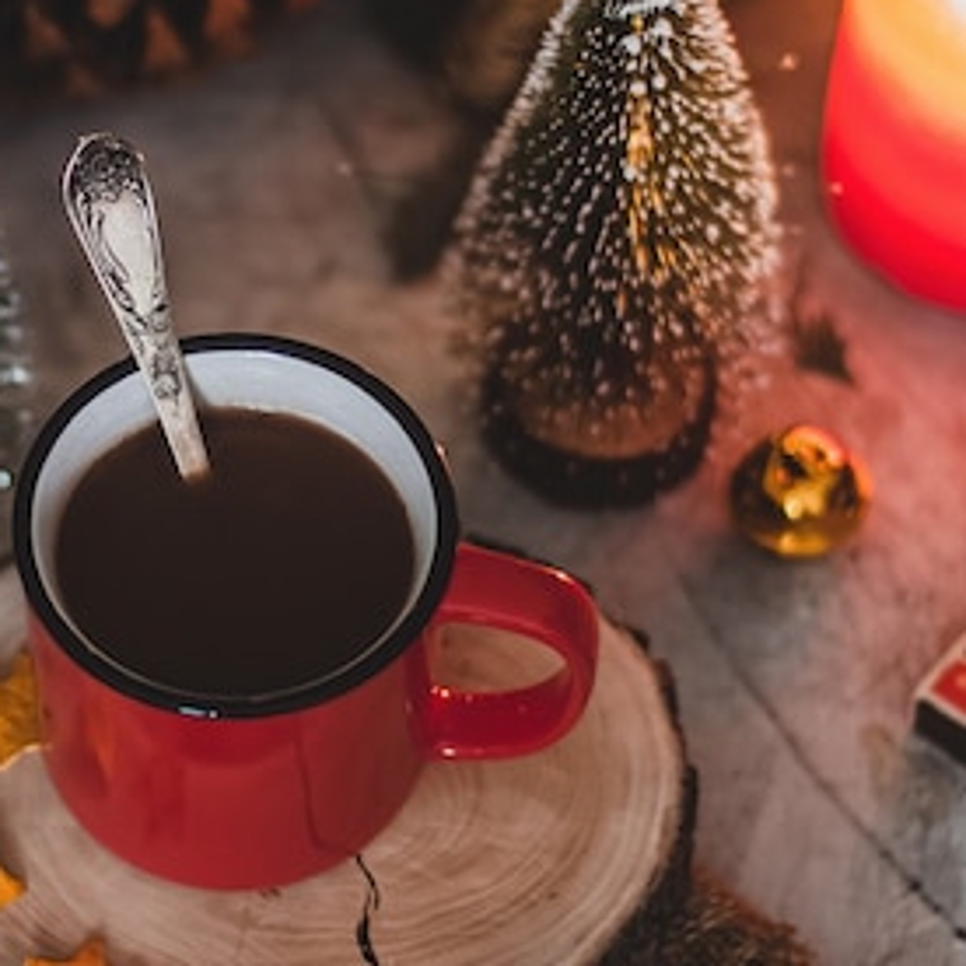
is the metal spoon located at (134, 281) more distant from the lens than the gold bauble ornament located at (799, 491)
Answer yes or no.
no
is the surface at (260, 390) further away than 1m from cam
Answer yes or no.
no
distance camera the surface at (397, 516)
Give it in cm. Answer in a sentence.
The distance from the camera to the surface at (397, 516) is 68cm.
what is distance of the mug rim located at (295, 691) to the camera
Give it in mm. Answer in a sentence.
The camera is separated from the mug rim located at (295, 691) by 648mm.
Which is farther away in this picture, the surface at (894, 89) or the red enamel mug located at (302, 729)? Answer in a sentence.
Depth comparison of the surface at (894, 89) and the red enamel mug located at (302, 729): the farther is the surface at (894, 89).
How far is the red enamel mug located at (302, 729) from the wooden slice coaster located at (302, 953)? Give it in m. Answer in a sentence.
Measured point to point, the red enamel mug located at (302, 729) and the wooden slice coaster located at (302, 953) are 0.06m apart.
